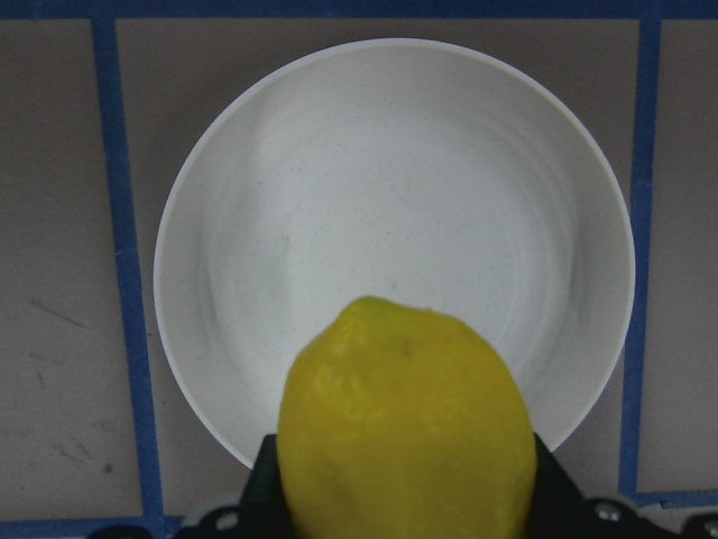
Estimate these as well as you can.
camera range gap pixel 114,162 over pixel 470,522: 117 mm
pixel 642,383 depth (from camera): 255 mm
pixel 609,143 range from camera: 233 mm
